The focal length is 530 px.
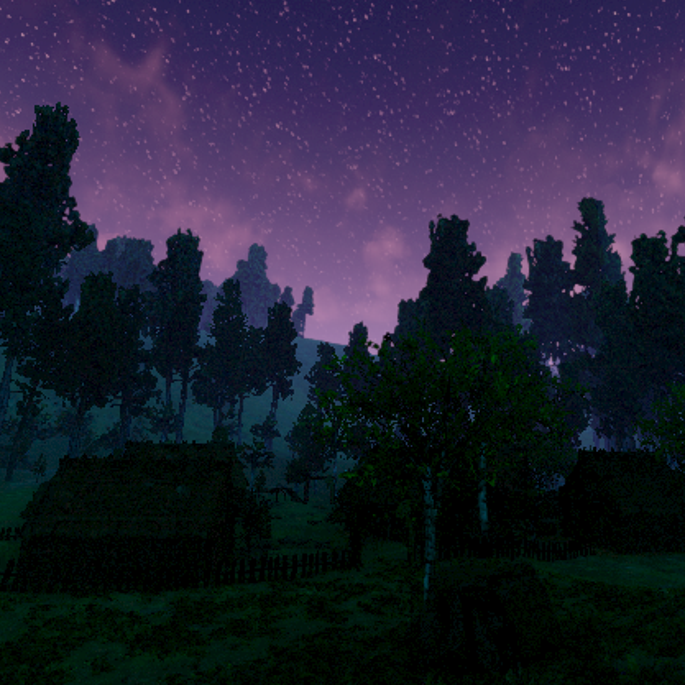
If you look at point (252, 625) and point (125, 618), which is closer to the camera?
point (252, 625)

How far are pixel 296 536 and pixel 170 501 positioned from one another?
1697 cm

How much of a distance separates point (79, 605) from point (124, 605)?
1.85m

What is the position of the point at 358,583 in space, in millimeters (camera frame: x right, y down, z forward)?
(1057, 12649, 28749)

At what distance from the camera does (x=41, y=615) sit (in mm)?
23880

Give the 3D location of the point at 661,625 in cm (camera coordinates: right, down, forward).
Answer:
(831, 725, 1354)

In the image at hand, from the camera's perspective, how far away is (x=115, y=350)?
265 ft

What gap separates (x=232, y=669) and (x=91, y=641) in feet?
24.9

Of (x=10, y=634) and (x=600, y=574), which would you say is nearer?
(x=10, y=634)

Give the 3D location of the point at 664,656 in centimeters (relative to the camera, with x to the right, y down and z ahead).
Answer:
(705, 677, 1141)

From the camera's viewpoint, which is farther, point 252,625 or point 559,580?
point 559,580

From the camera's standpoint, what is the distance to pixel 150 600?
87.7 ft

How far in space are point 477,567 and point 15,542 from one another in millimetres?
42431

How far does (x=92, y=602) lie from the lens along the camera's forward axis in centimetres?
2595

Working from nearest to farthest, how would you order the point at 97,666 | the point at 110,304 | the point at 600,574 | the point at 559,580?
the point at 97,666, the point at 559,580, the point at 600,574, the point at 110,304

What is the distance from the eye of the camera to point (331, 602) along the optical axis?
24780 millimetres

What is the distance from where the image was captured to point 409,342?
19.1 m

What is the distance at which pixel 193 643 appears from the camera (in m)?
20.7

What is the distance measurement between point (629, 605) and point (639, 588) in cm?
396

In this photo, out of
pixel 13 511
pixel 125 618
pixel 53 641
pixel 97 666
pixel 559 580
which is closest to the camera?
pixel 97 666

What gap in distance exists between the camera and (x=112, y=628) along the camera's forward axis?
22.8m

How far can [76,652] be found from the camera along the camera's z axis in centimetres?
2088

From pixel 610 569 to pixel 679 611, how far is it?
86.6 ft
